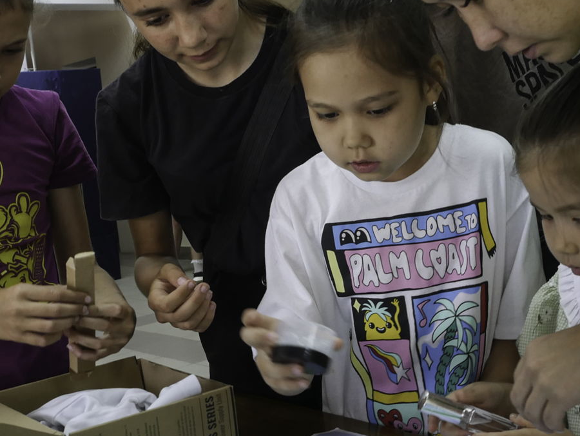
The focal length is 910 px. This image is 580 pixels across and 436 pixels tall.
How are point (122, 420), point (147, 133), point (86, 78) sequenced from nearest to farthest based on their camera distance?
1. point (122, 420)
2. point (147, 133)
3. point (86, 78)

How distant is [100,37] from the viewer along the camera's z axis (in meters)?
12.6

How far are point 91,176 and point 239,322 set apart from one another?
450 millimetres

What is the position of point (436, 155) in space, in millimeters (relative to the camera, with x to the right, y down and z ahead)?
(253, -108, 1565)

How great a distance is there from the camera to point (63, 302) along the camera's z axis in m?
1.47

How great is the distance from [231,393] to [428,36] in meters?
0.66

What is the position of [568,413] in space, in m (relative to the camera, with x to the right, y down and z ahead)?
(0.38, 0.27, 1.22)

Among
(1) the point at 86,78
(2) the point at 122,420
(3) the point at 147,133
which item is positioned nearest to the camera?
(2) the point at 122,420

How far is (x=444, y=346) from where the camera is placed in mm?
1497

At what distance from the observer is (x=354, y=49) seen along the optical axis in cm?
143

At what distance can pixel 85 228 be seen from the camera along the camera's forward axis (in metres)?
1.99

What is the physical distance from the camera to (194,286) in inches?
62.6

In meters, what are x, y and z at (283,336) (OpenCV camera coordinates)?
(-0.01, 0.16, 1.20)

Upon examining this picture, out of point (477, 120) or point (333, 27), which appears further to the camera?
point (477, 120)

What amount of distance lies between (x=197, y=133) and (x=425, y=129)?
48 centimetres

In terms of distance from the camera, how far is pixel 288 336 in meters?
1.19

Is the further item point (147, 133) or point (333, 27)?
point (147, 133)

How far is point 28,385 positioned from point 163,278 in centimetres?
32

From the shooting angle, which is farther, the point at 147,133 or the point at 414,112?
the point at 147,133

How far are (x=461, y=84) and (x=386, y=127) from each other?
398 mm

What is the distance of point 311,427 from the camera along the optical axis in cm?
152

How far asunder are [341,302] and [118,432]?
45 centimetres

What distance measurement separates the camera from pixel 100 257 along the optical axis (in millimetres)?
8547
